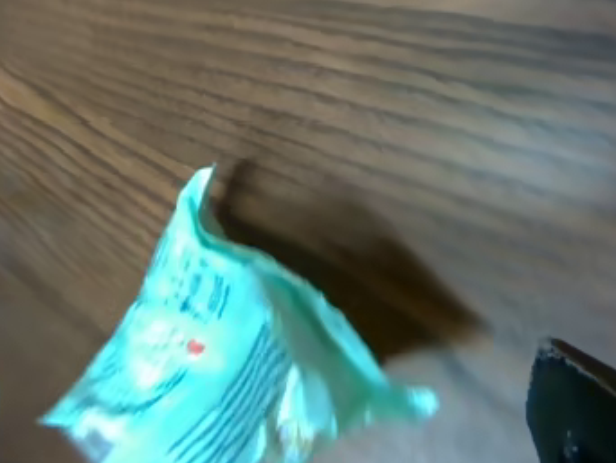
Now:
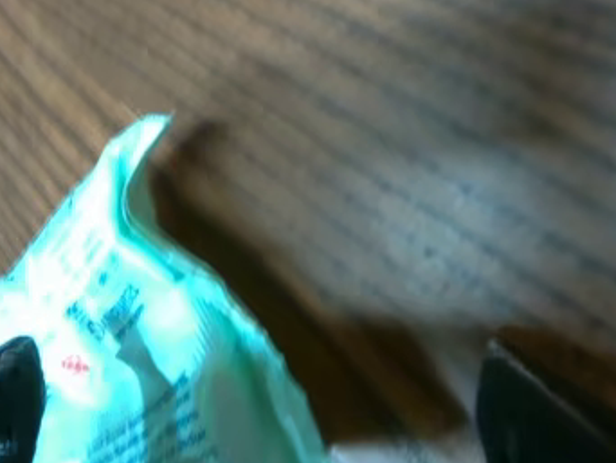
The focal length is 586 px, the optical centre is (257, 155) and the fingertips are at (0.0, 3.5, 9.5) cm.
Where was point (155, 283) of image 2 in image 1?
[232, 270]
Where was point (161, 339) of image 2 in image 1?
[244, 308]
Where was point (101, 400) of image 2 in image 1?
[217, 367]
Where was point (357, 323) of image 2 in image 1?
[375, 267]
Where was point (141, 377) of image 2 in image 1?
[238, 341]
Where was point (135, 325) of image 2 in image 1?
[227, 303]
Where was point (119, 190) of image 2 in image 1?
[194, 217]
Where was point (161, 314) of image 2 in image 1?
[240, 289]
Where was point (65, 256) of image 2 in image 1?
[170, 271]
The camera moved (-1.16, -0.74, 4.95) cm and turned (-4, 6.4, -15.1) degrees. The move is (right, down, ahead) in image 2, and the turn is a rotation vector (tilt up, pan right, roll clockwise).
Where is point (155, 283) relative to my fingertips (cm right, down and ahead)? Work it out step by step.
Match in image 1: (232, 270)
Lens distortion: small
With the camera's turn undone = (232, 270) rotated by (4, -6.4, 15.1) degrees = (143, 211)
Disparity in y = 211 - 283 = -72 px
Pixels from centre = 211 - 155 = 56 px
Depth = (focal length * move down - pixels from centre * move ahead) / disparity = (586 * (-0.74) - 56 * 4.95) / (-72) = (-433.64 - 277.2) / (-72) = -710.84 / (-72) = 9.9 cm
Right of the camera = (x - centre x) * depth / focal length = (155 - 257) * 9.9 / 586 = -1.7 cm
Down from the camera = (y - centre y) * depth / focal length = (283 - 155) * 9.9 / 586 = 2.2 cm
From the fingertips = (right, down, depth) - fingertips = (-1.7, 2.2, 9.9) - (0.0, 3.5, 9.5) = (-1.7, -1.3, 0.4) cm
Between the fingers? maybe
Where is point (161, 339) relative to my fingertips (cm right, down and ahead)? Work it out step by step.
Match in image 1: (244, 308)
Lens distortion: small
With the camera's turn undone = (244, 308) rotated by (4, -6.4, 15.1) degrees = (145, 250)
Disparity in y = 250 - 339 = -89 px
Pixels from centre = 250 - 155 = 95 px
Depth = (focal length * move down - pixels from centre * move ahead) / disparity = (586 * (-0.74) - 95 * 4.95) / (-89) = (-433.64 - 470.25) / (-89) = -903.89 / (-89) = 10.2 cm
Right of the camera = (x - centre x) * depth / focal length = (161 - 257) * 10.2 / 586 = -1.7 cm
Down from the camera = (y - centre y) * depth / focal length = (339 - 155) * 10.2 / 586 = 3.2 cm
From the fingertips = (right, down, depth) - fingertips = (-1.7, 3.2, 10.2) - (0.0, 3.5, 9.5) = (-1.7, -0.3, 0.7) cm
Between the fingers? maybe
